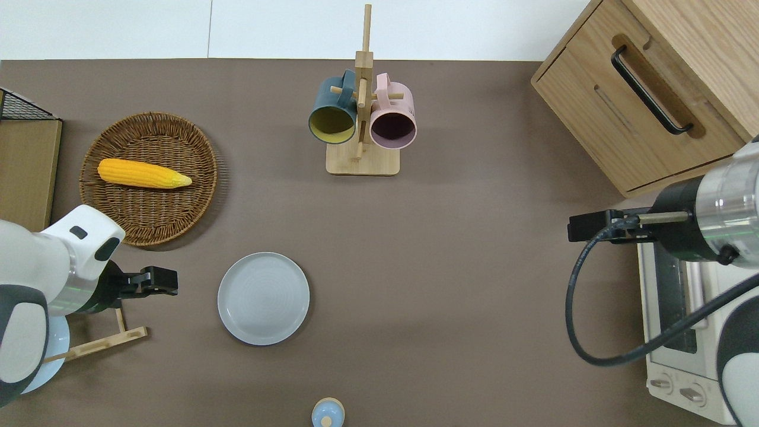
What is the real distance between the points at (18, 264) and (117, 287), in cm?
15.4
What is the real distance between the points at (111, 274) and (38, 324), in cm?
13.9
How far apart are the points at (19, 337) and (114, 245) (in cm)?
14.3
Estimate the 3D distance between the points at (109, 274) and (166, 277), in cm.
7.8
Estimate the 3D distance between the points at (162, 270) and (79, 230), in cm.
12.9
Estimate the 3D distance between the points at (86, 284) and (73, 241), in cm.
5.1
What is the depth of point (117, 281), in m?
0.528
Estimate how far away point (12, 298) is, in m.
0.362
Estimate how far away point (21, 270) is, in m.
0.384
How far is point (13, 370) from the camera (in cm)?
35.9
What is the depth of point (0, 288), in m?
0.360
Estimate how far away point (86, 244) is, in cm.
46.5
